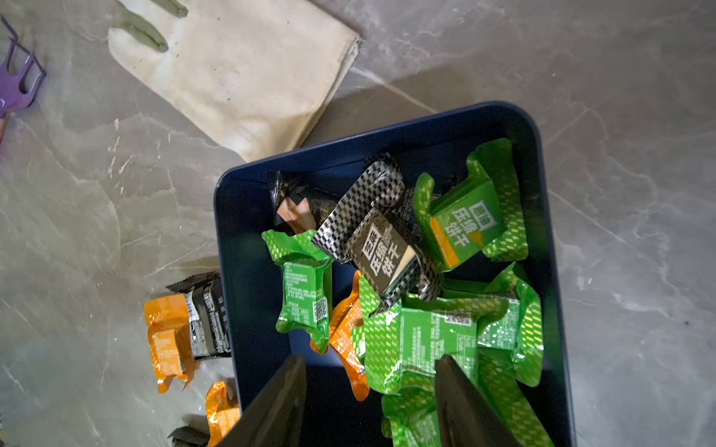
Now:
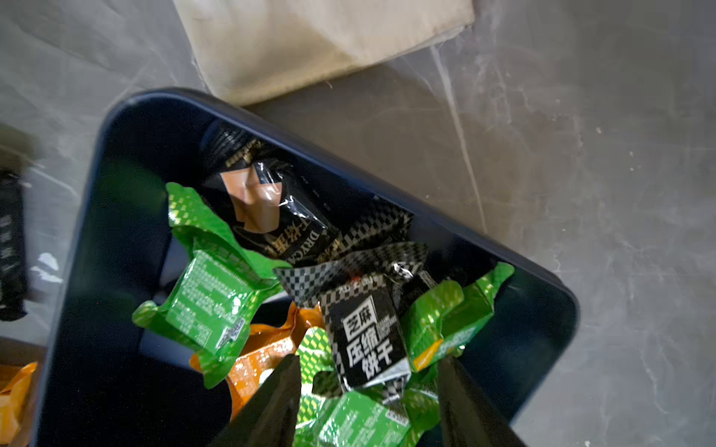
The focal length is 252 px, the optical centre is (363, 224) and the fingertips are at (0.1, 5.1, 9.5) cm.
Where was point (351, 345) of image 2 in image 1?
[372, 261]
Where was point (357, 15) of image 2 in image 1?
[304, 90]
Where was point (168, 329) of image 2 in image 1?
[290, 324]
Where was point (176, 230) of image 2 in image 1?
[277, 261]
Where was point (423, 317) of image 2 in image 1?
[419, 215]
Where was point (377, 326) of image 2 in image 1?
[383, 239]
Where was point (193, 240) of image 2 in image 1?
[284, 261]
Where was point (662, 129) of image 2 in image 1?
out of view
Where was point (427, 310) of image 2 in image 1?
[418, 208]
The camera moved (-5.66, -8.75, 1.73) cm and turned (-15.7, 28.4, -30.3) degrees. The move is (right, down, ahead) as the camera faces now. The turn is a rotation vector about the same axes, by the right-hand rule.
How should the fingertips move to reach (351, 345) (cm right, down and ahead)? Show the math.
In image 1: (372, 261)
Lens distortion: small
Without the rotation = (372, 261) rotated by (15.7, -28.4, 30.3) degrees = (240, 157)
Disparity in y = 157 - 345 = -188 px
Pixels from centre = 157 - 224 = -67 px
Depth = (focal length * move down - pixels from centre * move ahead) / disparity = (252 * (-8.75) - (-67) * 1.73) / (-188) = (-2205 - (-115.91)) / (-188) = -2089.09 / (-188) = 11.1 cm
Right of the camera: about -0.6 cm
Down from the camera: about 5.0 cm
From the fingertips = (right, down, depth) - fingertips = (-0.6, 5.0, 11.1) - (0.1, 5.1, 9.5) = (-0.7, -0.1, 1.6) cm
Is that point where the fingertips would close? maybe
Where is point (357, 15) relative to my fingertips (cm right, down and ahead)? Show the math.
In image 1: (304, 90)
Lens distortion: small
Without the rotation = (304, 90) rotated by (15.7, -28.4, 30.3) degrees = (262, -123)
Disparity in y = -123 - 15 = -138 px
Pixels from centre = -123 - 224 = -347 px
Depth = (focal length * move down - pixels from centre * move ahead) / disparity = (252 * (-8.75) - (-347) * 1.73) / (-138) = (-2205 - (-600.31)) / (-138) = -1604.69 / (-138) = 11.6 cm
Right of the camera: about -0.3 cm
Down from the camera: about -9.0 cm
From the fingertips = (right, down, depth) - fingertips = (-0.3, -9.0, 11.6) - (0.1, 5.1, 9.5) = (-0.4, -14.1, 2.1) cm
Is that point where the fingertips would close? no
